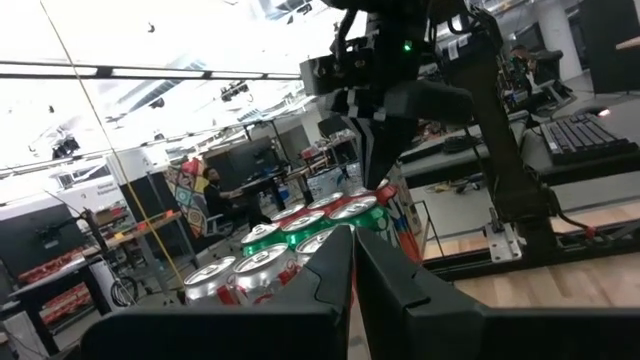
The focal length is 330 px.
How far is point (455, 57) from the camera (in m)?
0.481
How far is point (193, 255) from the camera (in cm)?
420.5
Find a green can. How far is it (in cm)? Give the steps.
Position in the image: (265, 235)
Edges: (242, 244), (281, 230)
Size in the image = sqrt((281 - 242)**2 + (244 - 230)**2) = 41 px
Actual size ~ 5.1 cm
Depth = focal length * actual size / size in the image = 330 * 5.1 / 41 = 41.0 cm
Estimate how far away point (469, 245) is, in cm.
71.6
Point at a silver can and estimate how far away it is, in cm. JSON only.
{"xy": [207, 286], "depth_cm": 30.7}
